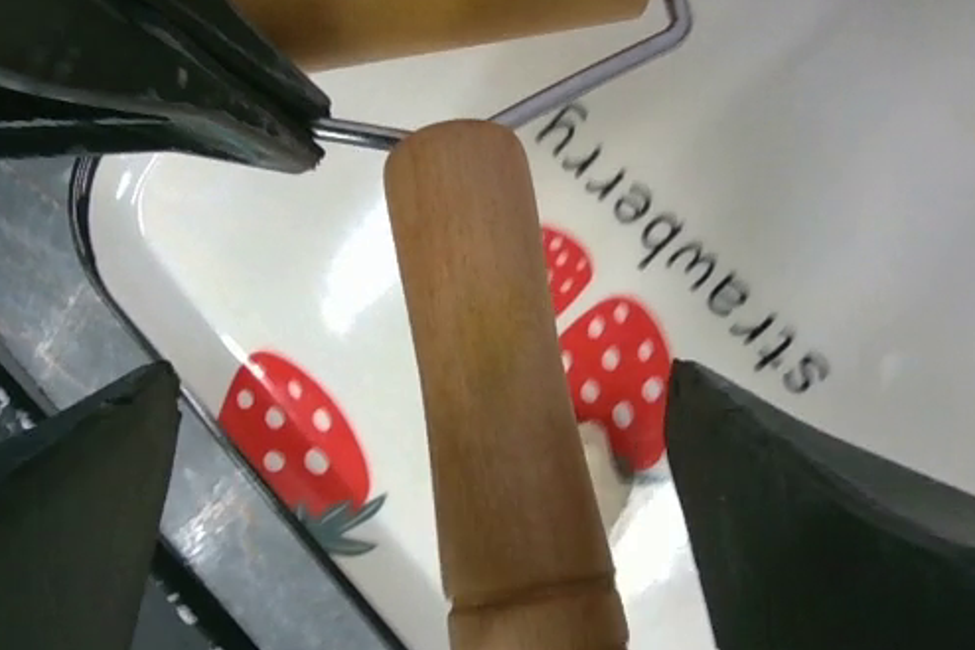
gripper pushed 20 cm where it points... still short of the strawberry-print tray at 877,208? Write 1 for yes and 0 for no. 0
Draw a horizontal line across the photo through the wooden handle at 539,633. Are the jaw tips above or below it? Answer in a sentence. The jaw tips appear above the wooden handle at 539,633 in the photo.
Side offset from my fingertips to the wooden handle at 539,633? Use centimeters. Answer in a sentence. The horizontal offset in the image from the tool tip to the wooden handle at 539,633 is 1.8 cm to the right.
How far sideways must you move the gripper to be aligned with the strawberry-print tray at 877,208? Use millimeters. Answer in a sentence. I need to move sideways to line up with the strawberry-print tray at 877,208, and the move is 120 mm to the right.
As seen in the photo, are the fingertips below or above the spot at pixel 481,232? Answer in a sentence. In the photo, the fingertips are below the spot at pixel 481,232.
